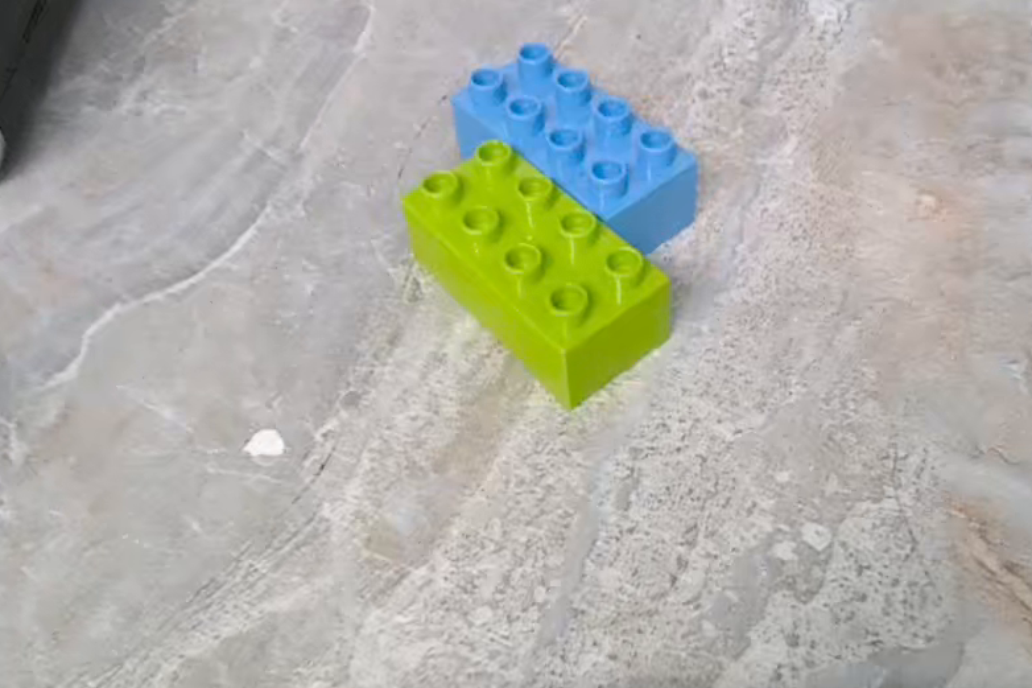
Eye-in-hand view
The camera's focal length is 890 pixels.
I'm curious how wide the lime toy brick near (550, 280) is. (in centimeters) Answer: 3.7 centimeters.
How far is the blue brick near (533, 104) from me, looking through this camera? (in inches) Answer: 9.6 inches.
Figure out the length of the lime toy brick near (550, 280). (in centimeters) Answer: 6.7 centimeters.
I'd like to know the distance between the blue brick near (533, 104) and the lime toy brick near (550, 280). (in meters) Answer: 0.061 meters.
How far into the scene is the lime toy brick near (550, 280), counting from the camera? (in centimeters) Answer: 21.3 centimeters.
